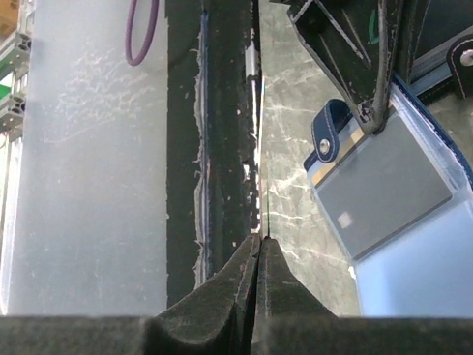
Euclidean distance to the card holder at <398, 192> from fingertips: 4.6 inches.
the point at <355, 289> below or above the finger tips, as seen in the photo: Below.
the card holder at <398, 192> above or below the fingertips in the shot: Above.
